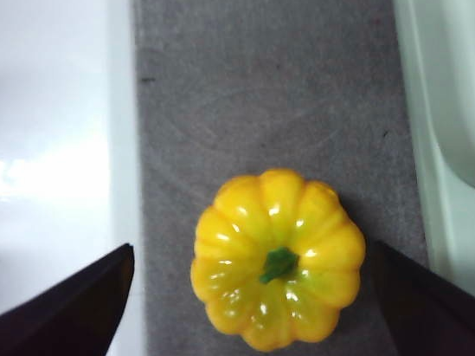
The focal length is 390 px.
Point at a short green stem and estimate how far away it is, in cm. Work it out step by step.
Position in the image: (281, 262)
Endpoints: (270, 250), (282, 275)
Apparent span = sqrt((282 - 270)^2 + (275 - 250)^2) = 28 px
Physical span: about 1.1 cm
Depth = focal length * physical span / apparent span = 390 * 1.1 / 28 = 15.3 cm
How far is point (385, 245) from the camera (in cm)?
11.6
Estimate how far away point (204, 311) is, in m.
0.21
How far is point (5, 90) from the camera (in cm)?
24.0
